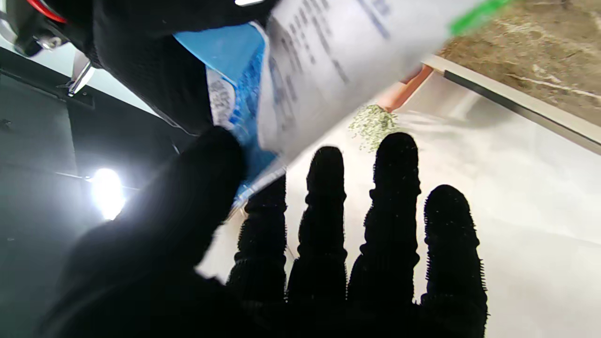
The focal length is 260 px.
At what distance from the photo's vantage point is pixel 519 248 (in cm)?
47.2

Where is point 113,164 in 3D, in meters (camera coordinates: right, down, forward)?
(-2.208, -0.100, 2.948)

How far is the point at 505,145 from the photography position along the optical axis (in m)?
0.535

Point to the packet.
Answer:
(329,60)

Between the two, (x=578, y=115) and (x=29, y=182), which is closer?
(x=578, y=115)

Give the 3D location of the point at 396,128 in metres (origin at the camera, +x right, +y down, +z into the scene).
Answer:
(0.248, -0.120, 0.688)

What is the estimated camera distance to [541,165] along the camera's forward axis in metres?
0.493

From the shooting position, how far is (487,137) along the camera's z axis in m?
0.560

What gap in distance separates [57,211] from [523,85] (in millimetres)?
3435

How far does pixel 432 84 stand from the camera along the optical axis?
2.185 ft

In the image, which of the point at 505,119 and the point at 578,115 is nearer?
the point at 578,115

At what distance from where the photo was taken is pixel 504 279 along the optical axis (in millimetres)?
468

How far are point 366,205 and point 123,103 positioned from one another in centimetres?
381.7

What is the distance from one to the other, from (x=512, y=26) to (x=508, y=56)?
67mm

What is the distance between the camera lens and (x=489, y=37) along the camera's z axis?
0.410m

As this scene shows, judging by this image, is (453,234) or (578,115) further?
(578,115)

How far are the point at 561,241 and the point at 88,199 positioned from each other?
3471 mm

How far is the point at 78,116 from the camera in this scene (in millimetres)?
2944
